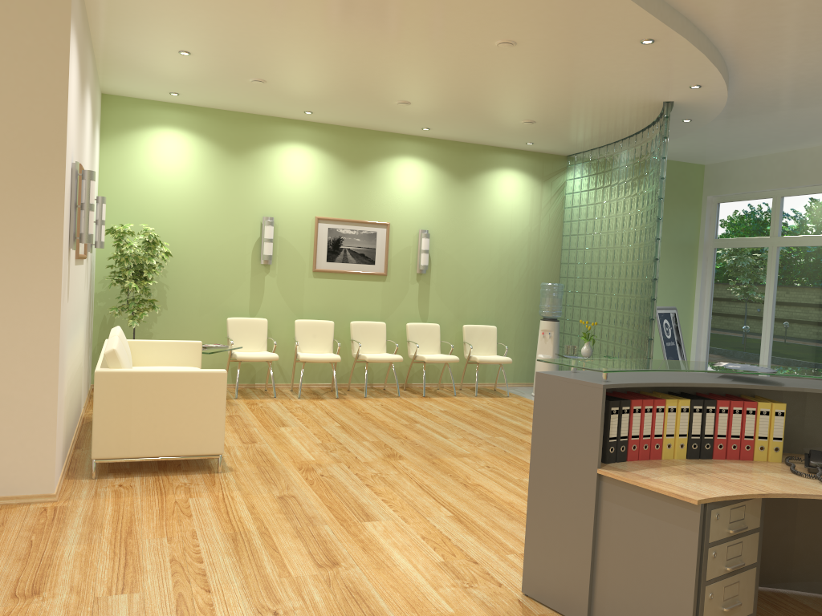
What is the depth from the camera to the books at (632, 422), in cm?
334.7
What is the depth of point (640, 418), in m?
3.341
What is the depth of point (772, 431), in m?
3.456
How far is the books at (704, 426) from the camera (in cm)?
346.1
